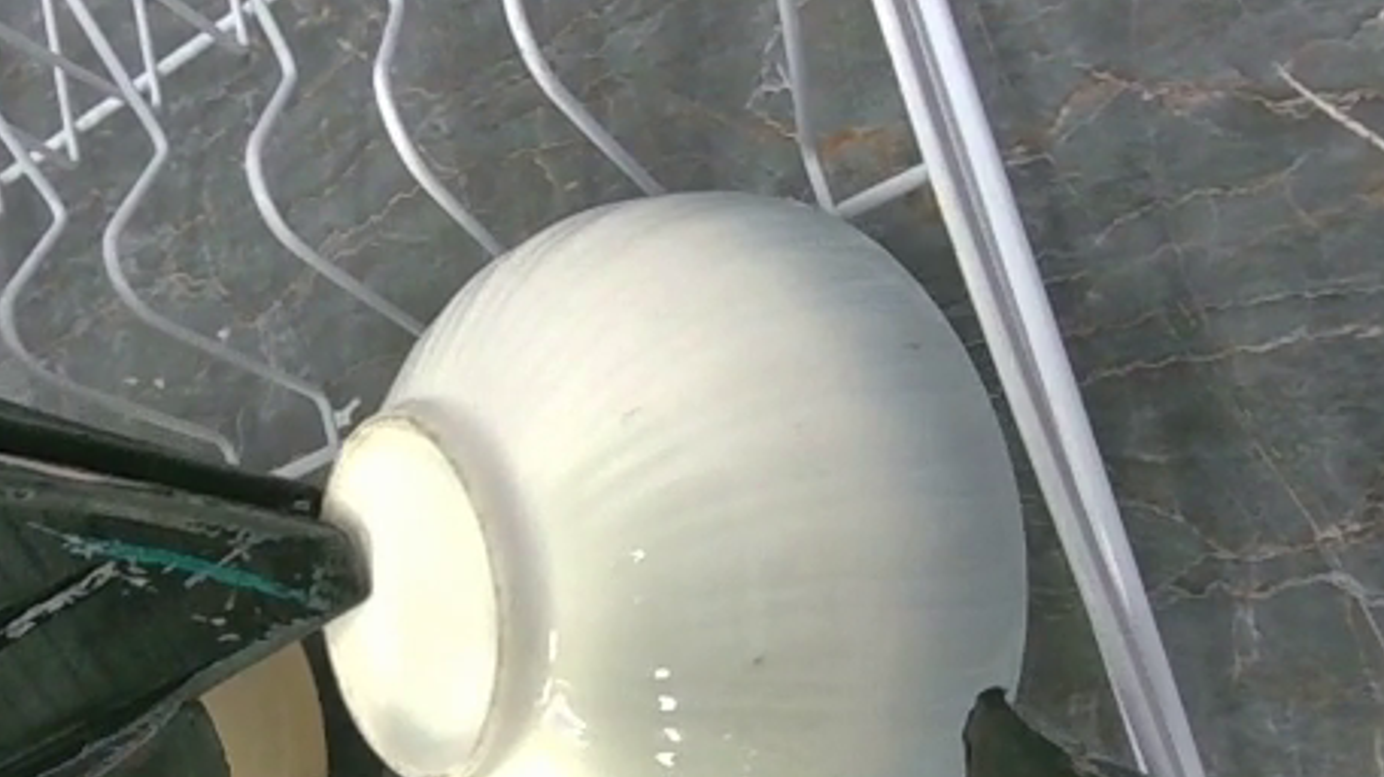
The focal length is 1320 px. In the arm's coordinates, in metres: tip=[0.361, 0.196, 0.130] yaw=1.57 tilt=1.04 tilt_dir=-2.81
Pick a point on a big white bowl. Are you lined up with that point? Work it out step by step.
Big white bowl: at (678, 502)
Where the gripper would land if it went straight down: (667, 724)
Gap right in the image ≈ 0.004 m
Gap up in the image ≈ 0.028 m
Image right, in the arm's axes = (cos(yaw), sin(yaw)) = (cos(1.57), sin(1.57)) = (0.001, 1.000)
Image up, in the arm's axes = (-sin(yaw), cos(yaw)) = (-1.000, 0.001)
Move = gap right × image right + gap up × image up = 0.004 × (0.001, 1.000) + 0.028 × (-1.000, 0.001) = (-0.028, 0.004) m
Target = tip + move = (0.361, 0.196) + (-0.028, 0.004) = (0.333, 0.200) m
Length of the move = √((-0.028)² + 0.004²) = 0.028 m
Lined up (within 0.02 m)? 0.028 ≥ 0.02, so no
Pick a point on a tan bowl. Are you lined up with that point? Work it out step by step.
Tan bowl: at (265, 708)
Where the gripper would land if it went straight down: (667, 724)
Gap right in the image ≈ -0.122 m
Gap up in the image ≈ -0.001 m
Image right, in the arm's axes = (cos(yaw), sin(yaw)) = (cos(1.57), sin(1.57)) = (0.001, 1.000)
Image up, in the arm's axes = (-sin(yaw), cos(yaw)) = (-1.000, 0.001)
Move = gap right × image right + gap up × image up = -0.122 × (0.001, 1.000) + (-0.001) × (-1.000, 0.001) = (0.001, -0.122) m
Target = tip + move = (0.361, 0.196) + (0.001, -0.122) = (0.362, 0.074) m
Length of the move = √(0.001² + (-0.122)²) = 0.122 m
Lined up (within 0.02 m)? 0.122 ≥ 0.02, so no
